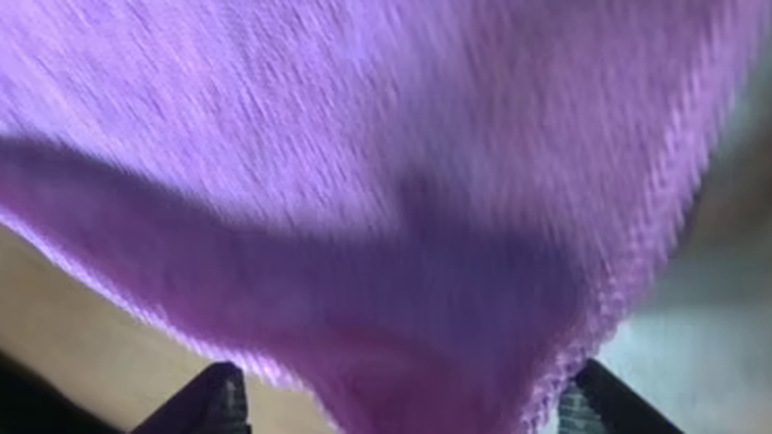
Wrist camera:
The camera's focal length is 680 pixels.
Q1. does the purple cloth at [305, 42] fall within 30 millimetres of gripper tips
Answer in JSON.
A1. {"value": false}

